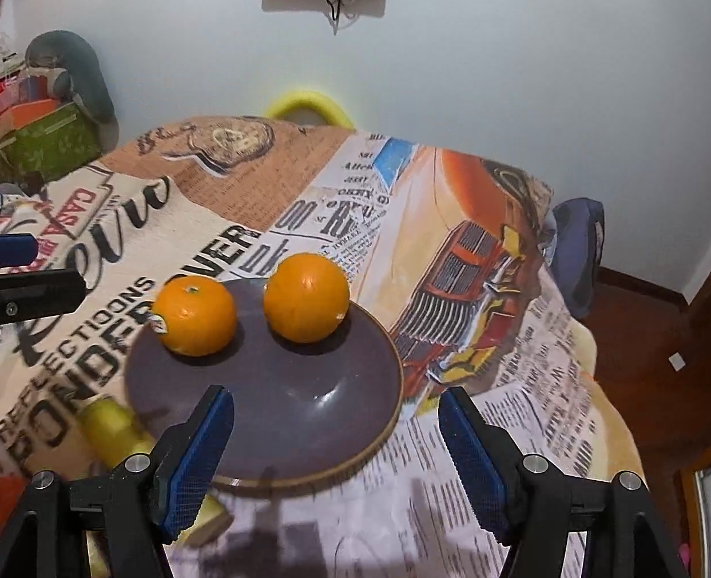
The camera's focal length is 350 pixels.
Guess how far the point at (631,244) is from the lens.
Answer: roughly 50.8 inches
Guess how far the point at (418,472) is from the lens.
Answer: roughly 7.8 inches
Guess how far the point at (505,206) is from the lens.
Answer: roughly 16.6 inches
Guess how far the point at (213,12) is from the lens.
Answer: roughly 36.1 inches
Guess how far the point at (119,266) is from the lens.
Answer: roughly 12.1 inches
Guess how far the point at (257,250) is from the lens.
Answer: roughly 14.2 inches
